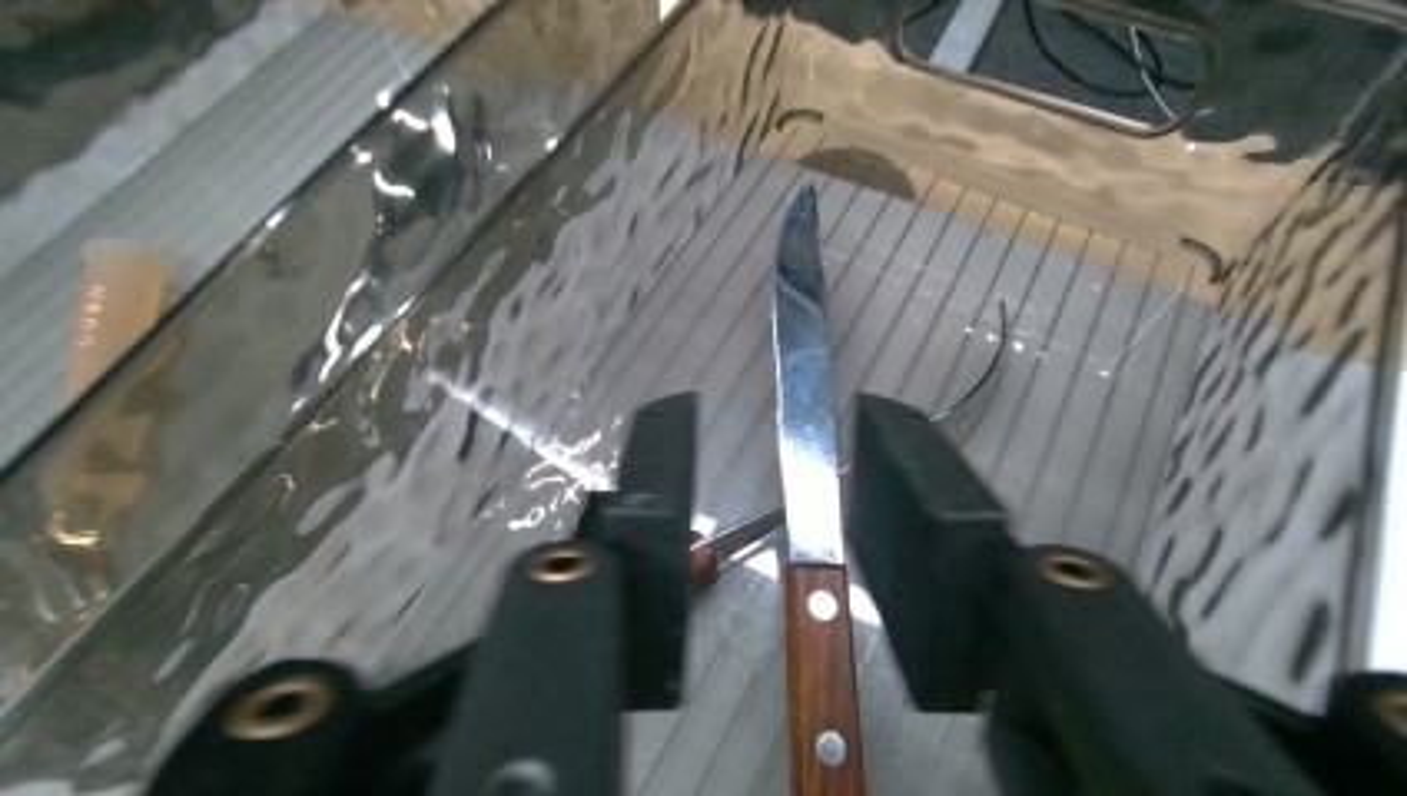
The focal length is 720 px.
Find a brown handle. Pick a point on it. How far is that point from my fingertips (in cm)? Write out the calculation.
Where the fingertips would meet: at (760, 440), depth ≈ 11.2 cm
Brown handle: at (824, 694), depth ≈ 14.6 cm
Forward = object depth − fingertip depth = 14.6 − 11.2 = 3.4 cm
Right of the fingertips ≈ 1.6 cm
Down from the fingertips ≈ 5.4 cm
Straight-line distance = √(forward² + right² + down²) = √(3.4² + 1.6² + 5.4²) = 6.6 cm
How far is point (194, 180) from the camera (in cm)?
24.9
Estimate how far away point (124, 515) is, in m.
0.133
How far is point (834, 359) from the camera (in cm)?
20.6
